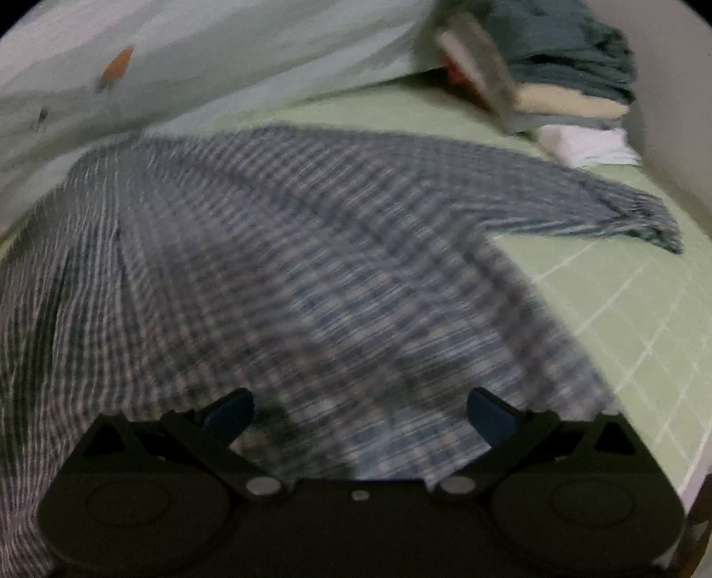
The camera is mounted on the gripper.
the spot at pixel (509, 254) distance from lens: 21.8 centimeters
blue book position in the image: No blue book in view
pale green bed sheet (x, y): (614, 303)
